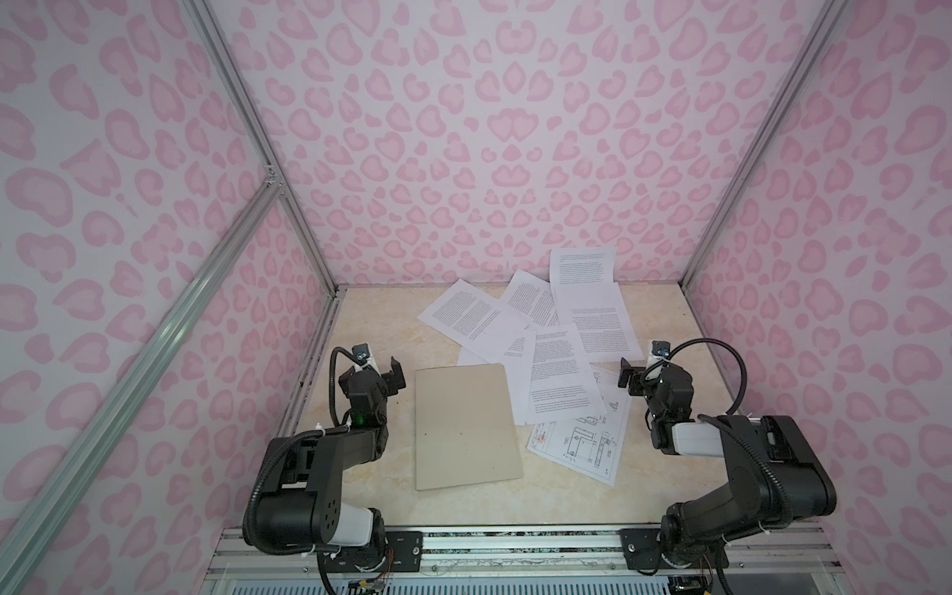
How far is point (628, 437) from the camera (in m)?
0.904
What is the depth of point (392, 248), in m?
1.152
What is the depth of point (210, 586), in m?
0.724
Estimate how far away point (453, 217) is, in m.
1.081
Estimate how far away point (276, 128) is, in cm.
87.7
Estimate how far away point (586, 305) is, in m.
1.183
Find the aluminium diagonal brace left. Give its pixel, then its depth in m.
(108, 397), 0.545 m
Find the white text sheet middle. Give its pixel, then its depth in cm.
(524, 285), 123.4 cm
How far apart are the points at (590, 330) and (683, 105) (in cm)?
60.5
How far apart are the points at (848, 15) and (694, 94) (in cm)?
26.0
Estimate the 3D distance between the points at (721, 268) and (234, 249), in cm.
124.8
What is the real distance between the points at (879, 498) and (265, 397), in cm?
130.4
